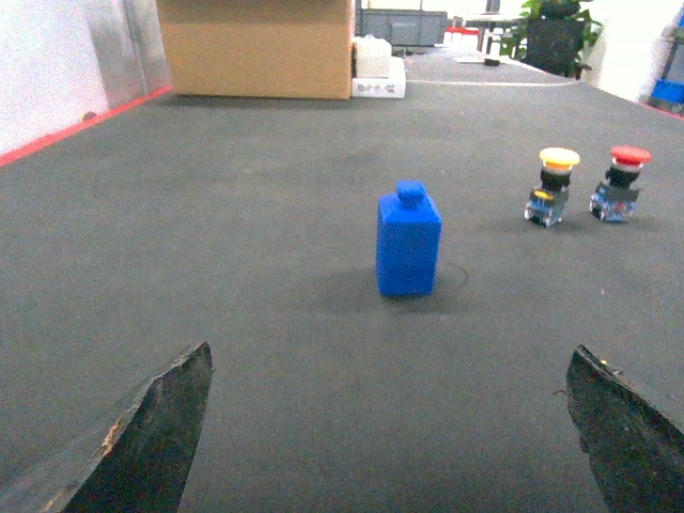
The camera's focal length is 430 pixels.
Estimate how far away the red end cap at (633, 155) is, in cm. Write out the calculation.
Physical size ≈ 4.1 cm
Edges: (611, 155), (651, 155)
Size in pixels = 651 − 611 = 40 px
Distance = focal length × physical size / size in pixels = 430 × 4.1 / 40 = 44.1 cm
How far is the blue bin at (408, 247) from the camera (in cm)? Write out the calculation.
Physical size ≈ 9.6 cm
Edges: (407, 295), (411, 180)
Size in pixels = √((411 − 407)² + (295 − 180)²) = 115 px
Distance = focal length × physical size / size in pixels = 430 × 9.6 / 115 = 35.9 cm
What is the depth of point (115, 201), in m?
0.54
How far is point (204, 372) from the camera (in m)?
0.10
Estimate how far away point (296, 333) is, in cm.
33.0
